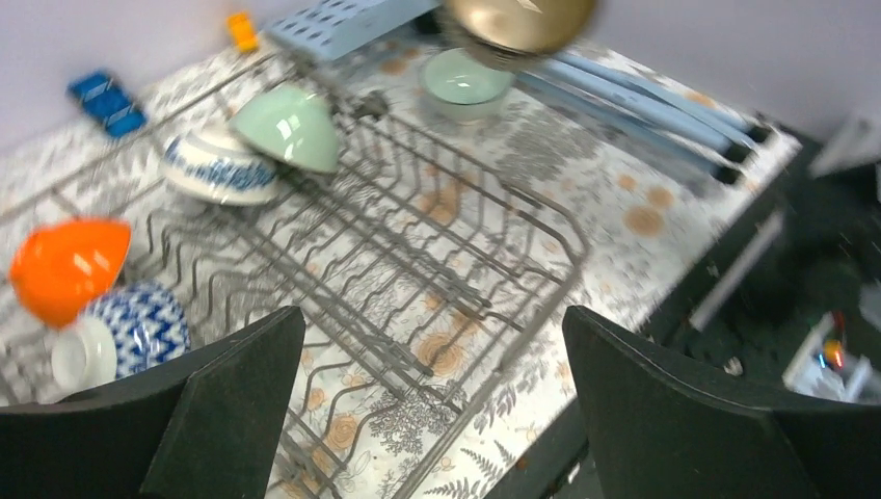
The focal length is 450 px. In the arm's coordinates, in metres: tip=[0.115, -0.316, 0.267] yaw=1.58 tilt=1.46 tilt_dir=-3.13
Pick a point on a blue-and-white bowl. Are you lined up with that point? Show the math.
Blue-and-white bowl: at (215, 168)
Where the gripper would land, going straight down: (449, 437)
Gap right in the image ≈ -0.223 m
Gap up in the image ≈ 0.238 m
Image right, in the arm's axes = (cos(yaw), sin(yaw)) = (cos(1.58), sin(1.58)) = (-0.009, 1.000)
Image up, in the arm's axes = (-sin(yaw), cos(yaw)) = (-1.000, -0.009)
Move = gap right × image right + gap up × image up = -0.223 × (-0.009, 1.000) + 0.238 × (-1.000, -0.009) = (-0.236, -0.225) m
New position = tip + move = (0.115, -0.316) + (-0.236, -0.225) = (-0.121, -0.541) m
Length of the move = √((-0.236)² + (-0.225)²) = 0.326 m
Lined up (within 0.02 m)? 0.326 ≥ 0.02, so no
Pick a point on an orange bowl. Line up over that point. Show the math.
Orange bowl: at (69, 260)
Where the gripper would land, going straight down: (449, 437)
Gap right in the image ≈ -0.331 m
Gap up in the image ≈ 0.142 m
Image right, in the arm's axes = (cos(yaw), sin(yaw)) = (cos(1.58), sin(1.58)) = (-0.009, 1.000)
Image up, in the arm's axes = (-sin(yaw), cos(yaw)) = (-1.000, -0.009)
Move = gap right × image right + gap up × image up = -0.331 × (-0.009, 1.000) + 0.142 × (-1.000, -0.009) = (-0.139, -0.332) m
New position = tip + move = (0.115, -0.316) + (-0.139, -0.332) = (-0.024, -0.648) m
Length of the move = √((-0.139)² + (-0.332)²) = 0.360 m
Lined up already (within 0.02 m)? 0.360 ≥ 0.02, so no
